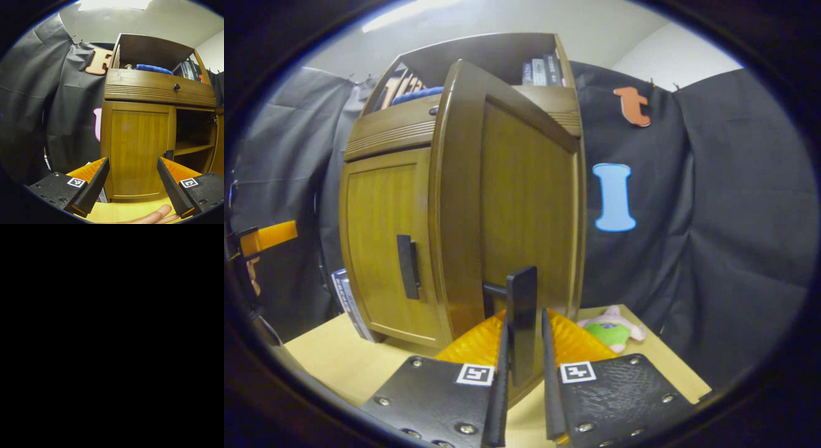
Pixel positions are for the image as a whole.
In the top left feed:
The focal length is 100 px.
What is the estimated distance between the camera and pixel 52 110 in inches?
21.61

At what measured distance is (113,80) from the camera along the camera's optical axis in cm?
35.0

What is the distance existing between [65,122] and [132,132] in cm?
46.7

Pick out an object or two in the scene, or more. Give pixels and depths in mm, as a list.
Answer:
- knob [177,86]: 304 mm
- wooden shoe cabinet [159,90]: 328 mm
- dark handle [169,155]: 254 mm
- blue cloth [153,68]: 369 mm

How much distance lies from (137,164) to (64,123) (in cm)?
50.6

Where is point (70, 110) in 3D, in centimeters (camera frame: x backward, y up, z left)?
(-62.4, 1.5, 28.0)

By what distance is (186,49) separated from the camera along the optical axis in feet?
1.42

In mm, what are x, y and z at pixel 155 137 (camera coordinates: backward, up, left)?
(-305, -97, -144)

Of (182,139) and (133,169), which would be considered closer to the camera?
(133,169)

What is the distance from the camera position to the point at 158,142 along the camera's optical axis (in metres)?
0.30

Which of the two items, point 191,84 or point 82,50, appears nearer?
point 191,84

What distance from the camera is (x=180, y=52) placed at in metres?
0.48

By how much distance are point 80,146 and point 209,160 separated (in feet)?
2.62

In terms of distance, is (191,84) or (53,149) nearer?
(191,84)

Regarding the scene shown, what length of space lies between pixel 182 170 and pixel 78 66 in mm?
852

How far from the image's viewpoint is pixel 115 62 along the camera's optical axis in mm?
507

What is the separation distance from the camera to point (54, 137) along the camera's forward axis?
531 mm

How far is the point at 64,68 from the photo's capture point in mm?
615
